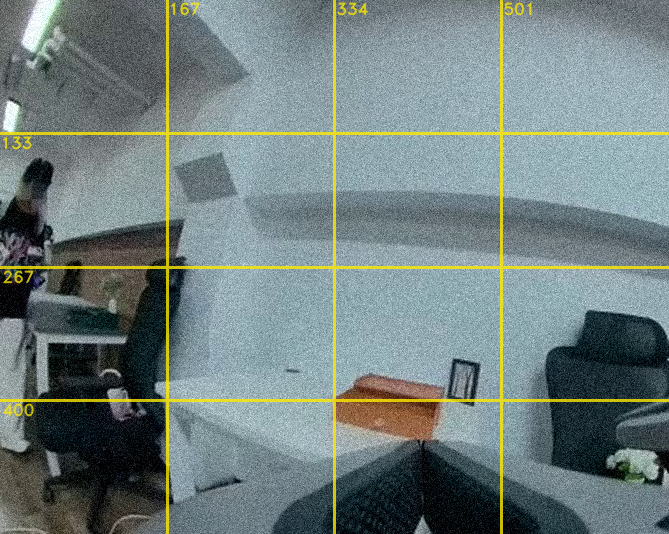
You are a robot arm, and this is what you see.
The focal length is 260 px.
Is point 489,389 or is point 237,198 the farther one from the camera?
point 237,198
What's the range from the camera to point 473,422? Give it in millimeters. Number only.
609
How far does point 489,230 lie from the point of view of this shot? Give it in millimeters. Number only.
970
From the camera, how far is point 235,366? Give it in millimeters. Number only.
1362
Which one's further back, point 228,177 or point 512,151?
point 228,177
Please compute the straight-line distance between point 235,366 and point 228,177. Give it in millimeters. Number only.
953
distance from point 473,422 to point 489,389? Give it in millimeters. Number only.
275
